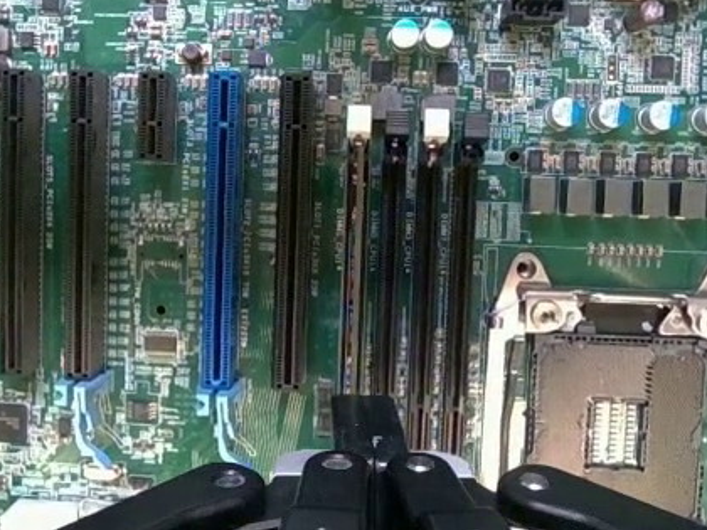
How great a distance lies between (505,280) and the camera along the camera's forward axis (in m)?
0.196

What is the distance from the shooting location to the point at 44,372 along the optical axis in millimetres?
200

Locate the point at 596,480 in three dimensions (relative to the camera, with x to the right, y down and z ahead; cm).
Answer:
(7.1, 6.3, 20.1)

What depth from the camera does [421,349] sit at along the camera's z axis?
0.196m

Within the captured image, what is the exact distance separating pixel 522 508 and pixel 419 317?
94 mm

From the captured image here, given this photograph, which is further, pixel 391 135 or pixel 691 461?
pixel 691 461

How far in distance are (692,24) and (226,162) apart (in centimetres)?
13.8

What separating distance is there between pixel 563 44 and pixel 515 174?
3.9 cm

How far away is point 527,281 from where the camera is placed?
19.6 cm

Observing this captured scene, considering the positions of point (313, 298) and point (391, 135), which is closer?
point (391, 135)

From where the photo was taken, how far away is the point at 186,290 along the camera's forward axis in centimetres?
19.8

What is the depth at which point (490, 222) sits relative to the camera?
19.5cm

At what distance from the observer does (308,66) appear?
191mm

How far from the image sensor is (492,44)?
0.625 ft

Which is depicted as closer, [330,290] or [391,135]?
[391,135]

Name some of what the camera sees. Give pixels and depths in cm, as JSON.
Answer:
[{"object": "open CPU socket", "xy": [616, 408], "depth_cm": 19.9}]

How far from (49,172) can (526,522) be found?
0.532 feet

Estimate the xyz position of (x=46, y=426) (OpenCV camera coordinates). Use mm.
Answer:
(-95, 50, 202)
